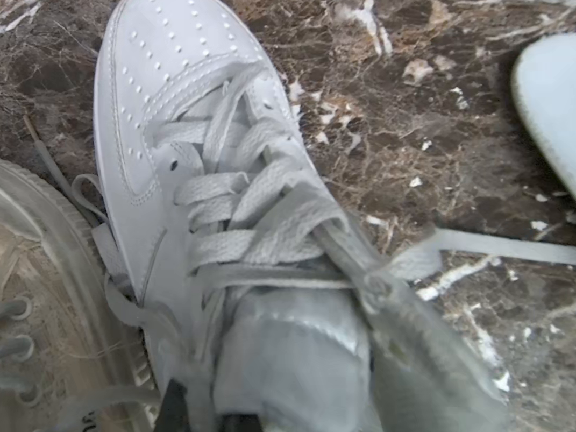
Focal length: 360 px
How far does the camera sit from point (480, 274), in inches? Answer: 8.2 inches
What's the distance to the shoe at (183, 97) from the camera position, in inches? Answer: 5.5 inches
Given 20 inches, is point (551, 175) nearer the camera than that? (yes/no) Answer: yes
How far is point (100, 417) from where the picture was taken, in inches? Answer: 4.9 inches
